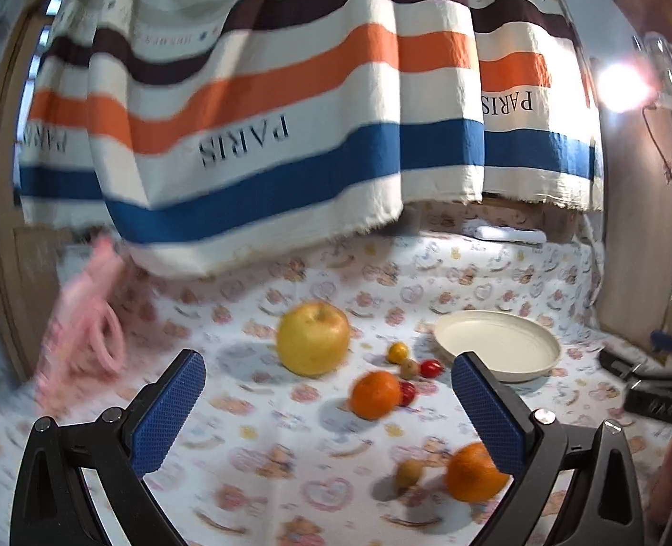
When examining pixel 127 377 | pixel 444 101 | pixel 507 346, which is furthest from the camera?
pixel 507 346

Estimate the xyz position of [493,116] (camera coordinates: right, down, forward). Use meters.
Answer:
(0.283, -0.274, 0.408)

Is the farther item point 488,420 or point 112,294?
point 112,294

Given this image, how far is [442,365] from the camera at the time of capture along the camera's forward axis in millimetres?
320

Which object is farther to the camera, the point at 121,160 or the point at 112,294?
the point at 112,294

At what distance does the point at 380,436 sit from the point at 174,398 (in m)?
0.204

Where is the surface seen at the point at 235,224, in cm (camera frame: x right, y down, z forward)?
(-12.4, -5.9, 34.2)

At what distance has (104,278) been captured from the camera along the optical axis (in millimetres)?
281

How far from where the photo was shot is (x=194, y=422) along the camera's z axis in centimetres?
22.7

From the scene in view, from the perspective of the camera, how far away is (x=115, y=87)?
0.259m

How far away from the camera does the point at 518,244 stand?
0.420 meters

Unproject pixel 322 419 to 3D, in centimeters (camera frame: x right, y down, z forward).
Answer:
(-1.2, 13.9, 25.2)

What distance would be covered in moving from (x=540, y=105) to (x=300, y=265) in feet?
1.506

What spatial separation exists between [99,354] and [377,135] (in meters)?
0.410

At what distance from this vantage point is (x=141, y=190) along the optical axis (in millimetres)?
317

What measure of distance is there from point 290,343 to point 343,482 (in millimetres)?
160

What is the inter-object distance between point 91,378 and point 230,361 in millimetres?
204

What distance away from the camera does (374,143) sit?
0.959 feet

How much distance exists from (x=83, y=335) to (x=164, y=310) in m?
0.148

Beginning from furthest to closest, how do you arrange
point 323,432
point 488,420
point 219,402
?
1. point 219,402
2. point 323,432
3. point 488,420

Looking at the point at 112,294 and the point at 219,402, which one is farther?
the point at 112,294

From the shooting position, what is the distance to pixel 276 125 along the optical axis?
33.4 centimetres

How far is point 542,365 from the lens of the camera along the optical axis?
30.2cm
